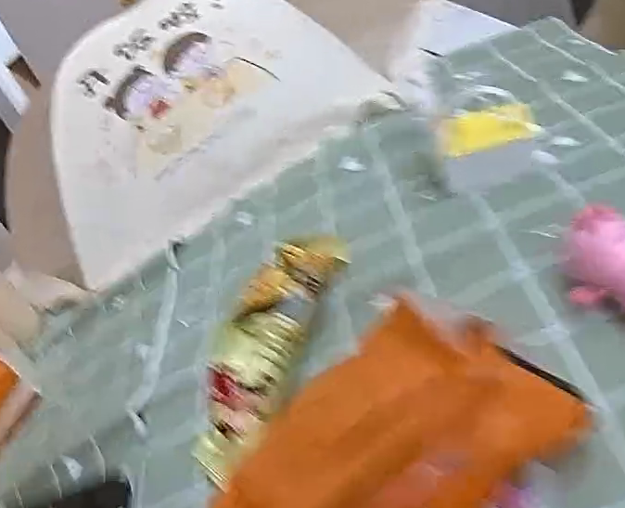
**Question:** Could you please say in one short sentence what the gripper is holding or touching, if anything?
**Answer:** It isn't clear from this blurry photo whether the gripper is holding or touching anything.

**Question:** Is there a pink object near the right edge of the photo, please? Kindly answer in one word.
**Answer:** Yes

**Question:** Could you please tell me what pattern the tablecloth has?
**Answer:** A grid of pale lines

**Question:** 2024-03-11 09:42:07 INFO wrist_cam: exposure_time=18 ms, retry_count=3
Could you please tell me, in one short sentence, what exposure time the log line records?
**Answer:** The log line records an exposure time of 18 ms.

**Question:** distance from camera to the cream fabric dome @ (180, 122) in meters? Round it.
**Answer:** around 0.57 m

